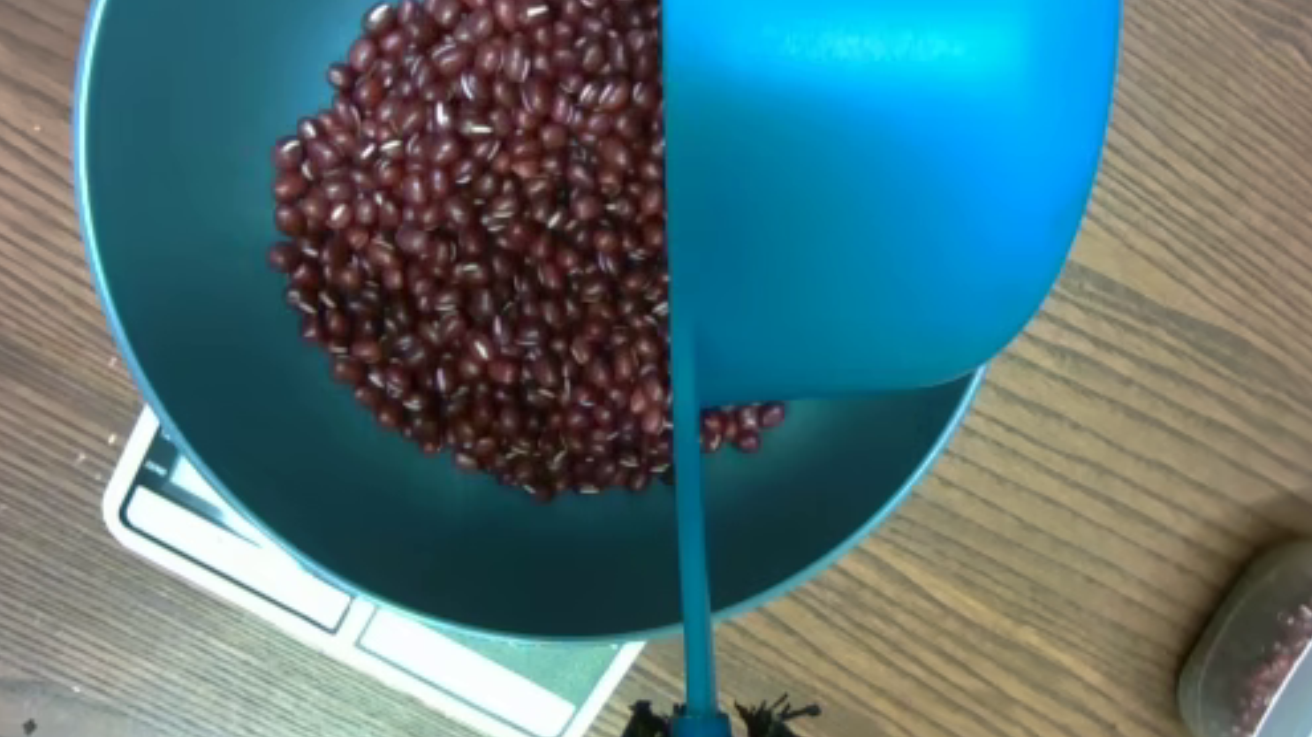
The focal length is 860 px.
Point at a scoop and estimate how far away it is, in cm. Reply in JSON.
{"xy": [886, 99], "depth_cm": 8.1}
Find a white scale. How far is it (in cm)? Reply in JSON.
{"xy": [526, 690], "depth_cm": 25.9}
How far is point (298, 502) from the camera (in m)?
0.168
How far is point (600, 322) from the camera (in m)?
0.205
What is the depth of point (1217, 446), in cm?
28.5
